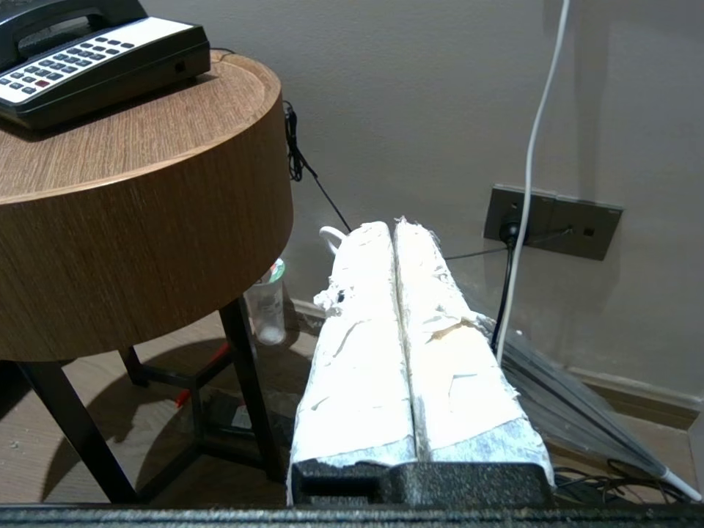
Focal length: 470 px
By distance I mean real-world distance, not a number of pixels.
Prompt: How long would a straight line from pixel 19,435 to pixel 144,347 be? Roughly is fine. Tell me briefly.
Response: distance from pixel 19,435 to pixel 144,347 is roughly 27cm

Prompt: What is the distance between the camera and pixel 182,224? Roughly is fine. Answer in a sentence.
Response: From where the picture was taken, pixel 182,224 is about 38cm away.

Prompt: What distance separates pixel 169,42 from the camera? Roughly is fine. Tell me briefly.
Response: The camera is separated from pixel 169,42 by 48cm.

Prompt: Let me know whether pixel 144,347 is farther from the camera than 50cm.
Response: yes

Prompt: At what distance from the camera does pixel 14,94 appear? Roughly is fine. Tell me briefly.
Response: From the lens, pixel 14,94 is about 40cm away.

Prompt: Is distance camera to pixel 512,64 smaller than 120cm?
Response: yes

